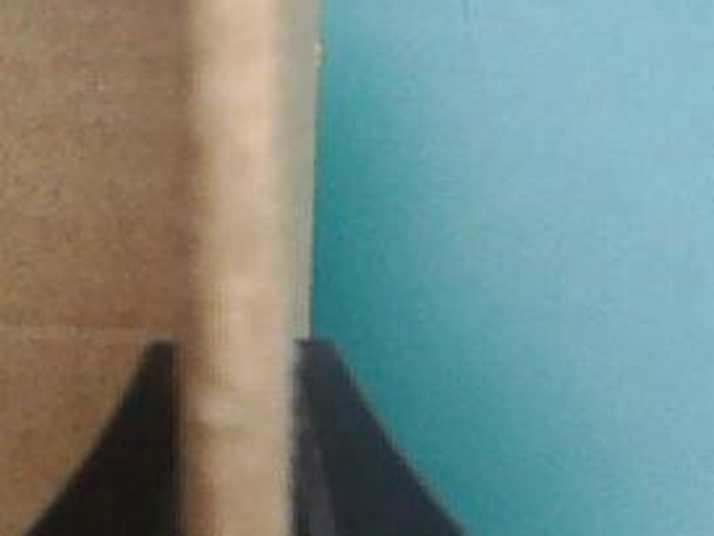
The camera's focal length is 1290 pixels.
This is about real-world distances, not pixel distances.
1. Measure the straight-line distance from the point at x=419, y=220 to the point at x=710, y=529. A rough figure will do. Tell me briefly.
~3 inches
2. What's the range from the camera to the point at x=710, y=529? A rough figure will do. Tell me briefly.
Somewhere near 11 inches.
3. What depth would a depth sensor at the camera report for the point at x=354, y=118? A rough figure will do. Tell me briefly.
Roughly 11 inches from the viewpoint.
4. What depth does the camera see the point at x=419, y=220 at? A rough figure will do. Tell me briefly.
11 inches.
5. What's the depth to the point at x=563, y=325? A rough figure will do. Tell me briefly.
Roughly 11 inches from the viewpoint.
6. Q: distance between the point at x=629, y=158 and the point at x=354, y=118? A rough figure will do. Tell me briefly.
2 inches
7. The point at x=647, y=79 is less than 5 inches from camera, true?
no
